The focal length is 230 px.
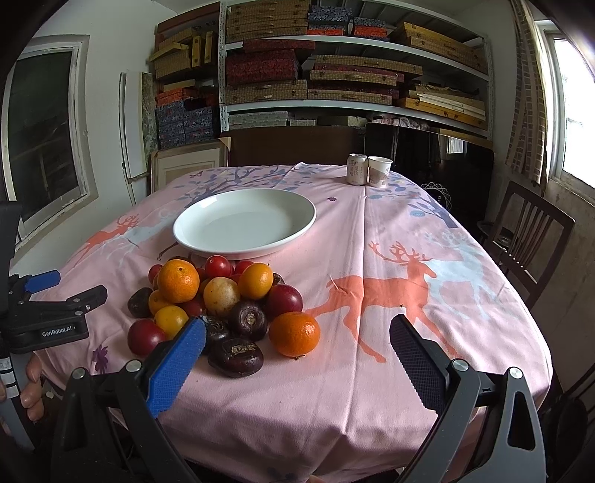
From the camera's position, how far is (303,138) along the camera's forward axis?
1305 millimetres

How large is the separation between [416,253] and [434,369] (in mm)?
311

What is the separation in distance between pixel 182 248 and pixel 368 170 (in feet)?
1.778

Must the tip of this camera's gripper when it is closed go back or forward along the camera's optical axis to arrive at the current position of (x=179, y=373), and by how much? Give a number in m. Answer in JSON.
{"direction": "back", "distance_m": 0.053}

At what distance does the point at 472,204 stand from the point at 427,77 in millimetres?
1061

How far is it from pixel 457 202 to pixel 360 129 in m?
0.805

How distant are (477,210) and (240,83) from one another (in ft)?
5.878

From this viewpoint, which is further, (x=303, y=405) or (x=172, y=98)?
(x=172, y=98)

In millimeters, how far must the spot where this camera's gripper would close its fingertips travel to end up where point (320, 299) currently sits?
136

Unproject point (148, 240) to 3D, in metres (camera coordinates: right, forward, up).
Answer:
(-0.304, 0.392, 0.026)

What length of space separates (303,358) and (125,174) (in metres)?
1.715

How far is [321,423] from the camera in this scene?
133 mm

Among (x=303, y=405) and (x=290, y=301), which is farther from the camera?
(x=290, y=301)

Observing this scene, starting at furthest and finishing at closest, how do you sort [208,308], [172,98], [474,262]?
[172,98] → [474,262] → [208,308]

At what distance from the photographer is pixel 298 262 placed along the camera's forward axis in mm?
329

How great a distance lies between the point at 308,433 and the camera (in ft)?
0.421

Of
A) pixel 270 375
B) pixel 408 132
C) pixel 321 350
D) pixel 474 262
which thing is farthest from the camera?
pixel 408 132

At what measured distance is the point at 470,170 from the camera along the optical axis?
3.731ft

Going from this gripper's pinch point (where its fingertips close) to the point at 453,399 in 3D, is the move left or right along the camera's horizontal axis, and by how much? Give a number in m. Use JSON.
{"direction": "right", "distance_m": 0.045}

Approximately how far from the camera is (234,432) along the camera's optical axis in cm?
12.8

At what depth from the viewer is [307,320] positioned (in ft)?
0.625

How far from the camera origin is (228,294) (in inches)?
8.75

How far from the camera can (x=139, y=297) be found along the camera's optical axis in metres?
0.228

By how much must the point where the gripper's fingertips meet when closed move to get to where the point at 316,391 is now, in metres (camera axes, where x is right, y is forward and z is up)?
(0.012, 0.029, -0.073)

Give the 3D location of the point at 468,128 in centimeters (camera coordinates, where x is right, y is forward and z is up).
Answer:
(117.1, 108.7, 86.5)

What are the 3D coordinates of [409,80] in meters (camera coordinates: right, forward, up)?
(0.802, 1.166, 1.263)
